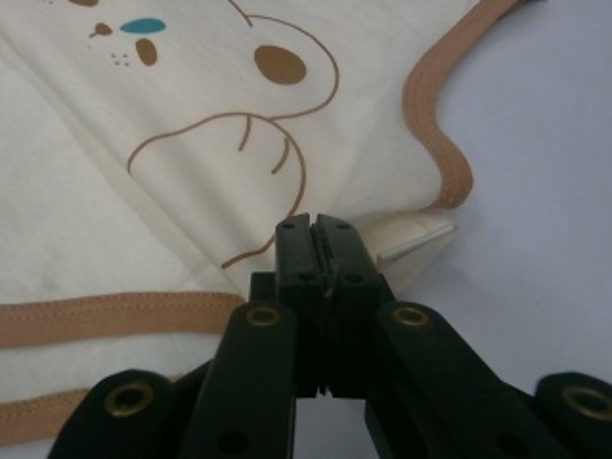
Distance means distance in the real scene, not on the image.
- the spot at pixel x=427, y=109 to the spot at pixel x=542, y=131 dist: 4.0 cm
- dist the spot at pixel x=431, y=182 to the spot at pixel x=171, y=414: 9.3 cm
- excess range of the spot at pixel x=217, y=27 relative to the spot at pixel x=125, y=173: 3.9 cm
- point-to-point distance the spot at pixel x=217, y=27–the spot at pixel x=169, y=27: 1.9 cm
- the spot at pixel x=431, y=182 vs the spot at pixel x=169, y=27 farther: the spot at pixel x=169, y=27
- nearer item, the spot at pixel x=171, y=414 vs the spot at pixel x=542, y=131: the spot at pixel x=171, y=414
